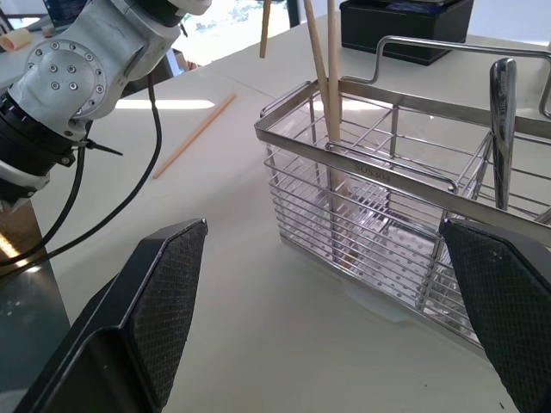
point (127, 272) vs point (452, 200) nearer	Point (127, 272).
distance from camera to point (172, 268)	0.075m.
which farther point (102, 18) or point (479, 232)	Point (102, 18).
